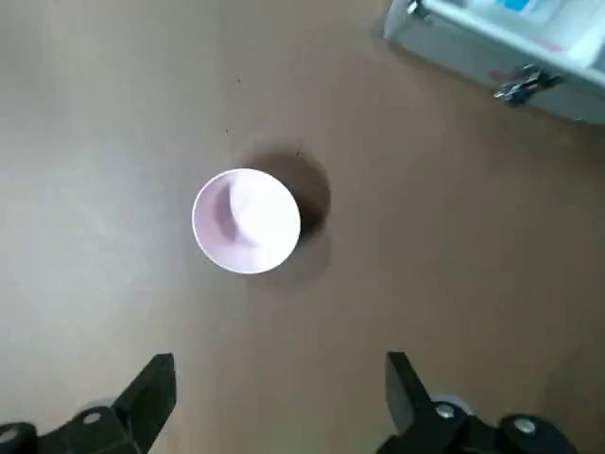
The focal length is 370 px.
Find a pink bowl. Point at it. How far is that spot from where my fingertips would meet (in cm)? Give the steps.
Where the fingertips would meet: at (283, 356), depth ≈ 15.6 cm
Pink bowl: at (244, 213), depth ≈ 46.8 cm
Ahead = object depth - fingertip depth = 46.8 - 15.6 = 31.2 cm
Right of the fingertips ≈ -6.7 cm
Down from the fingertips ≈ -7.4 cm
Distance = sqrt(ahead^2 + right^2 + down^2) = sqrt(31.2^2 + (-6.7)^2 + (-7.4)^2) = 32.8 cm
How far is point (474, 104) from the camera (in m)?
0.42
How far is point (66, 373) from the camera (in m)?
0.54
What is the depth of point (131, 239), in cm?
48.2
